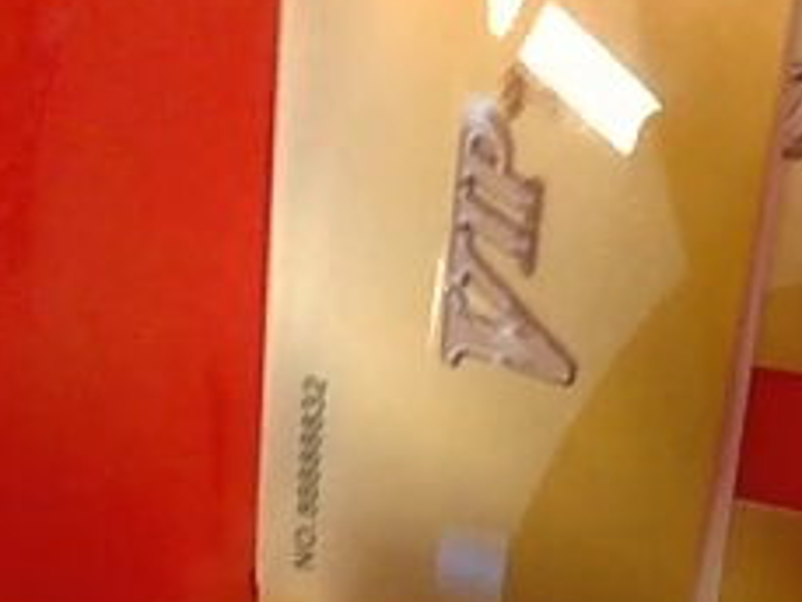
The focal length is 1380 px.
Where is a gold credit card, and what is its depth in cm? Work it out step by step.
Pixel: (534, 75)
Edges: (271, 248), (748, 301)
Apparent size = √((748 − 271)² + (301 − 248)²) = 480 px
Physical size ≈ 5.6 cm
Distance = focal length × physical size / apparent size = 1380 × 5.6 / 480 = 16.1 cm
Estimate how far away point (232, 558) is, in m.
0.170
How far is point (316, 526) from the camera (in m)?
0.174
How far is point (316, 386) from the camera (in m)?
0.168
